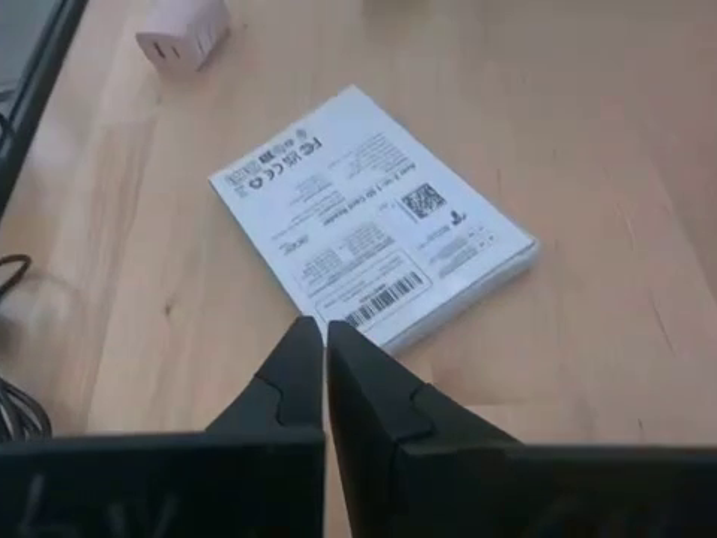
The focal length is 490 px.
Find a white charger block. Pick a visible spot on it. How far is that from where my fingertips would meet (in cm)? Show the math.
Where the fingertips would meet: pixel (335, 351), depth ≈ 10.9 cm
White charger block: pixel (185, 30), depth ≈ 27.8 cm
Ahead = object depth - fingertip depth = 27.8 - 10.9 = 16.9 cm
Right of the fingertips ≈ -7.0 cm
Down from the fingertips ≈ -15.5 cm
Total distance = √(ahead² + right² + down²) = √(16.9² + (-7.0)² + (-15.5)²) = 24.0 cm
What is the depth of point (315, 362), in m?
0.08
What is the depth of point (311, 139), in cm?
22.2
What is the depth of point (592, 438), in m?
0.15
